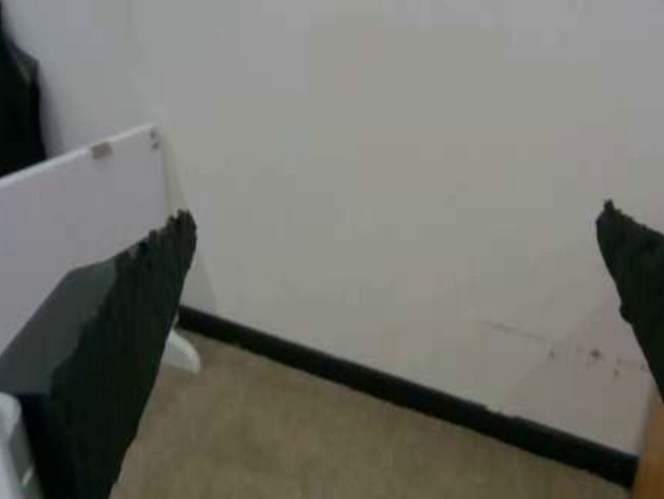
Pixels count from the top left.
The z-distance from the camera to the surface at (304, 294) is 116.7 centimeters.
Relative to the camera, the surface at (20, 120) sits at a depth of 133.7 centimeters.
The surface at (246, 396) has a depth from the camera of 115.0 centimeters.
The surface at (616, 428) has a depth from the camera of 95.2 centimeters.
The distance from the camera to the surface at (58, 23) is 125.9 centimeters.
In terms of distance to the camera, between the surface at (511, 152) and the surface at (283, 102) the larger belongs to the surface at (283, 102).
The surface at (616, 428) lies at a distance from the surface at (511, 152) of about 46.5 centimeters.
